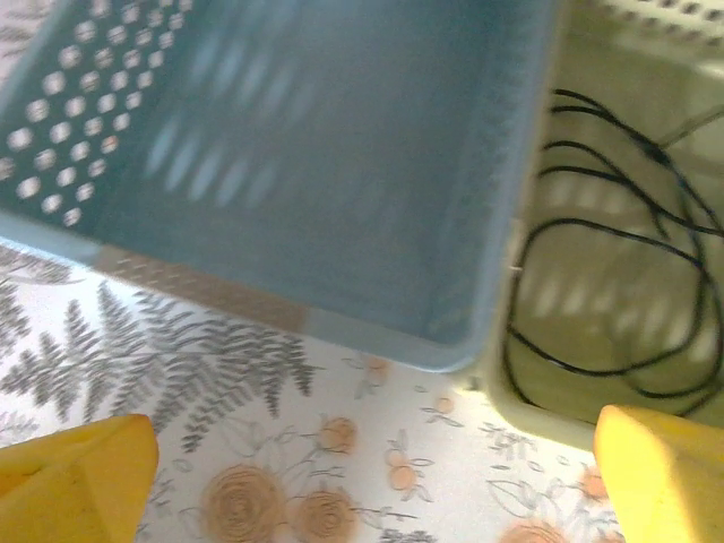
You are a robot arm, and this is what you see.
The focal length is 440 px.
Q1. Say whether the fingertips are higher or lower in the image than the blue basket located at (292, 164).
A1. Lower.

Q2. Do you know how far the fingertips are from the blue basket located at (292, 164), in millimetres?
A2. Approximately 201 millimetres.

